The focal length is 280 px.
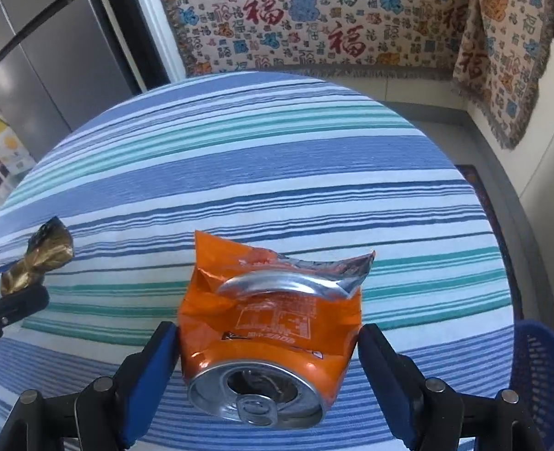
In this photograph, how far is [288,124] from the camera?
0.278 meters

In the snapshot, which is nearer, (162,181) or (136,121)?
(162,181)

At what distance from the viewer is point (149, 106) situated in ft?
1.194

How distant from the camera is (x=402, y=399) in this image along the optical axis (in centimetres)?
6.3

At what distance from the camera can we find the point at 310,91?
319 millimetres

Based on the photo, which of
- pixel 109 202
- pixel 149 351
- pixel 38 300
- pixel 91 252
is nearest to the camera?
pixel 149 351

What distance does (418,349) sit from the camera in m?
0.137

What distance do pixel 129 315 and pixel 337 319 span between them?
14.8cm

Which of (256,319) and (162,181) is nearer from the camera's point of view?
(256,319)

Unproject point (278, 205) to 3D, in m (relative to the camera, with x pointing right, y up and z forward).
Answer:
(0.001, 0.015, 0.213)

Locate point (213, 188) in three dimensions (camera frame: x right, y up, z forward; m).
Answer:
(-0.054, 0.032, 0.234)

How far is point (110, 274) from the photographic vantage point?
7.67 inches

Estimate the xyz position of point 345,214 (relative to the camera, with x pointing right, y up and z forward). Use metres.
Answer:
(0.049, 0.008, 0.201)

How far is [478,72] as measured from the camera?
62.3 cm

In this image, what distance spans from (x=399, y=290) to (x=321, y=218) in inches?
2.95

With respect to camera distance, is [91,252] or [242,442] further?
[91,252]

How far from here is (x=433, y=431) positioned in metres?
0.048

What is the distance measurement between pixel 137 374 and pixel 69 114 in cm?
127.5

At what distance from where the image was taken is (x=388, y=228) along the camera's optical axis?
189 millimetres

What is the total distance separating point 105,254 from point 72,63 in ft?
3.267

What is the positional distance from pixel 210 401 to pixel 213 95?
0.355m

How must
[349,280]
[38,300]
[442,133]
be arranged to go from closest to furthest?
1. [349,280]
2. [38,300]
3. [442,133]
